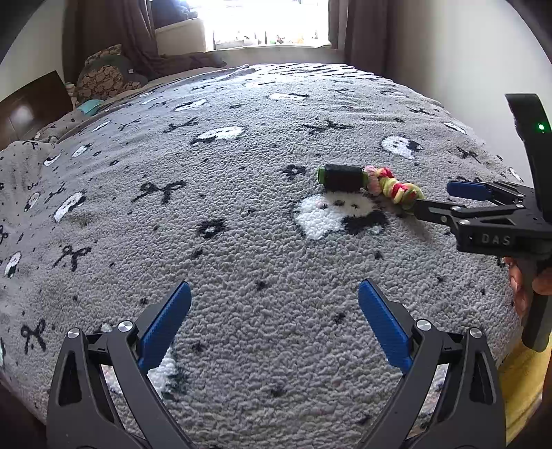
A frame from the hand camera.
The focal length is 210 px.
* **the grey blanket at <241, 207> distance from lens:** 20.8 centimeters
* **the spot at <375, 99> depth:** 46.4 centimeters
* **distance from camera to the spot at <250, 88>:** 50.3 centimeters
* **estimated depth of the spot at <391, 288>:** 14.4 centimeters
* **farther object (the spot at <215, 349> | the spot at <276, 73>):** The spot at <276, 73>
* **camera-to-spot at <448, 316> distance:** 11.7 centimeters
